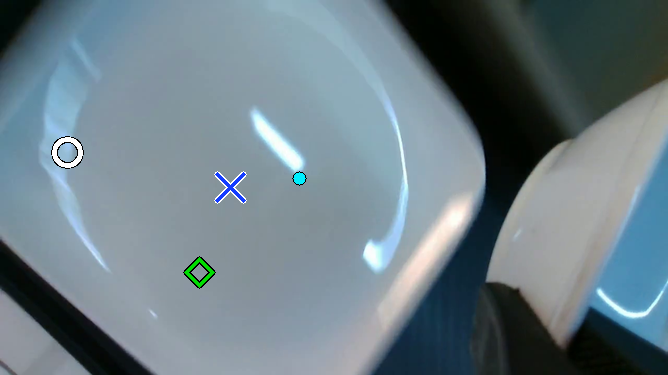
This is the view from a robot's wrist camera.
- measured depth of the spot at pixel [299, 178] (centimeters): 32
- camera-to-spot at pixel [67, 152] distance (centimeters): 28
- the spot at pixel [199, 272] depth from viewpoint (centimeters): 31
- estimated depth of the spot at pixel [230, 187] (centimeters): 31
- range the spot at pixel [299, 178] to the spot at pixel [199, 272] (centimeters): 9
